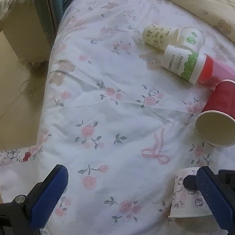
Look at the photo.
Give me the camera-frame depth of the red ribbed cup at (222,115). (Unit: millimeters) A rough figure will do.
190

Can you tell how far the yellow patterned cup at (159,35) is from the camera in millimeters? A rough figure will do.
296

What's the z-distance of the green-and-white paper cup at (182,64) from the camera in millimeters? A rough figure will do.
263

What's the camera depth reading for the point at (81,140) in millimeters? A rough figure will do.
236

